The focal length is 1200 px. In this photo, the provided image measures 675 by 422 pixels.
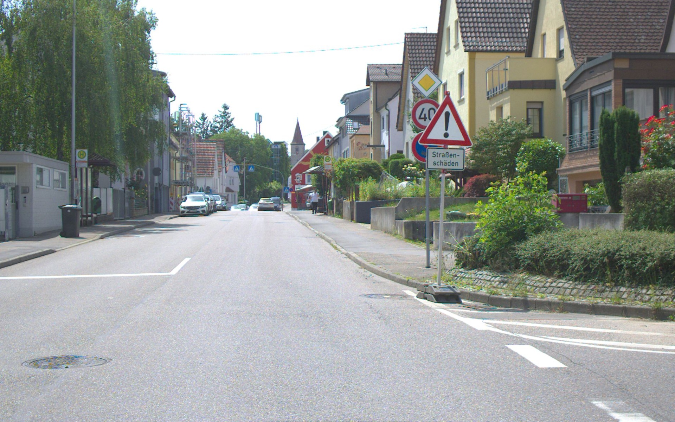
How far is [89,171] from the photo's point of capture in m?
49.1

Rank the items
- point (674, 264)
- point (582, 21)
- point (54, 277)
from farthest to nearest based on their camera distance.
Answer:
point (582, 21)
point (54, 277)
point (674, 264)

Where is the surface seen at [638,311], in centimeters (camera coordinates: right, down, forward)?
(374, 128, 1483)

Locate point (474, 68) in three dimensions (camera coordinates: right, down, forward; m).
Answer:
(6.79, -6.67, 58.60)

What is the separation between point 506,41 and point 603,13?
47.2 feet

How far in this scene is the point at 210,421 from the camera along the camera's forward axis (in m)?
7.86

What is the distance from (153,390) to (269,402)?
1002 millimetres

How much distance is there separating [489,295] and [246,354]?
6.99 m

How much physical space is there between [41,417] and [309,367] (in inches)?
113

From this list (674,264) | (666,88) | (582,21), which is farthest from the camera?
(582,21)

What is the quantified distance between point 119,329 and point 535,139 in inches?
1330

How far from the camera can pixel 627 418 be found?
804 cm

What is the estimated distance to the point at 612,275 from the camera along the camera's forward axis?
636 inches

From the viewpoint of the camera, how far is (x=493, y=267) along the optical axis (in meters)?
18.7

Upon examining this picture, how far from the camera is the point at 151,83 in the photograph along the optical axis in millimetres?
52354

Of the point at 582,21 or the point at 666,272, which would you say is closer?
the point at 666,272

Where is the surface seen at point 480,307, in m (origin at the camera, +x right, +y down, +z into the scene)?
(1.99, 1.38, 16.54)

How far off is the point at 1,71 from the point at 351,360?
132 feet

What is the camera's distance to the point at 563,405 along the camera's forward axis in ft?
28.0

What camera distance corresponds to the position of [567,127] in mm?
45193

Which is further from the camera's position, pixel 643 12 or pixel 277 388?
pixel 643 12

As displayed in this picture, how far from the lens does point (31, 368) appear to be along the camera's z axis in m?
10.2

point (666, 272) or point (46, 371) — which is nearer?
point (46, 371)
